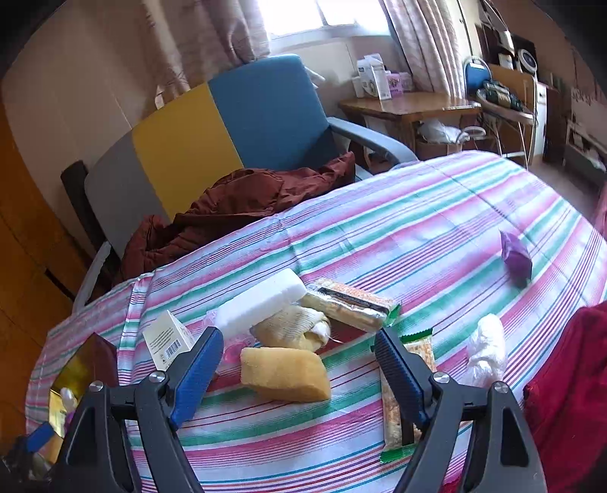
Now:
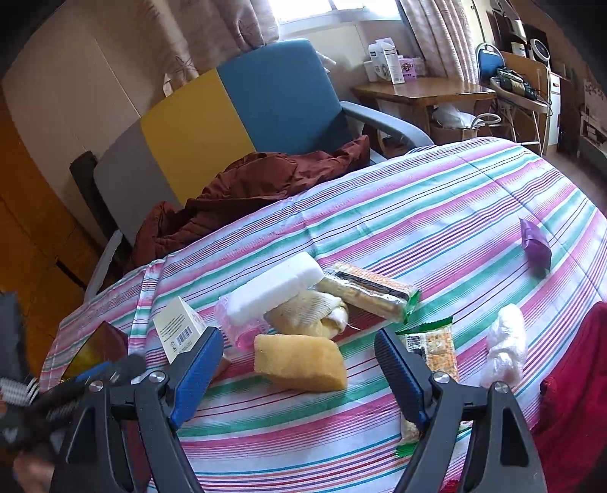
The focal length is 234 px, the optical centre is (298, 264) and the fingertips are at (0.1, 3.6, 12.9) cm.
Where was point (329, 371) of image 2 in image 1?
[312, 382]
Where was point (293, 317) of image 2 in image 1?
[278, 331]
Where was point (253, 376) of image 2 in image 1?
[241, 387]
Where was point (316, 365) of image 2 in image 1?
[300, 376]
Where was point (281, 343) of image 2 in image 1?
[267, 356]
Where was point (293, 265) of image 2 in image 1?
[278, 281]
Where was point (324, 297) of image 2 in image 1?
[308, 312]
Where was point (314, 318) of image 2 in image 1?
[297, 332]
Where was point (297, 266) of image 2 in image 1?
[282, 282]
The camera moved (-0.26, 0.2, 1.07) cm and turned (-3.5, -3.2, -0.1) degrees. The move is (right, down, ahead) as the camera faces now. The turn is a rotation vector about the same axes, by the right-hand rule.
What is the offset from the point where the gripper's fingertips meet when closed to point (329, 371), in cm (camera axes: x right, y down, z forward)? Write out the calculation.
Match in image 1: (312, 382)
Lens distortion: small
Corrected for the turn = (312, 382) rotated by (3.5, 3.2, 0.1) degrees = (324, 365)
Disparity in y = 365 - 371 = -6 px, too small to triangulate
Depth ≈ 16.3 cm
Right of the camera ≈ 2.4 cm
Down from the camera ≈ 8.1 cm
Offset = (right, down, depth) - fingertips = (2.4, 8.1, 16.3) - (0.1, 3.6, 12.9) = (2.3, 4.5, 3.4) cm
Between the fingers? no
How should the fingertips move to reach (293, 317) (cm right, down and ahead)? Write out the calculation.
Match in image 1: (278, 331)
Lens distortion: small
Corrected for the turn = (278, 331) rotated by (3.5, 3.2, 0.1) degrees = (291, 316)
Disparity in x = 291 - 293 = -2 px, too small to triangulate
Depth ≈ 21.1 cm
Right of the camera = (x - centre x) * depth / focal length = (293 - 298) * 21.1 / 234 = -0.5 cm
Down from the camera = (y - centre y) * depth / focal length = (317 - 264) * 21.1 / 234 = 4.8 cm
Offset = (right, down, depth) - fingertips = (-0.5, 4.8, 21.1) - (0.1, 3.6, 12.9) = (-0.6, 1.2, 8.2) cm
Between the fingers? no
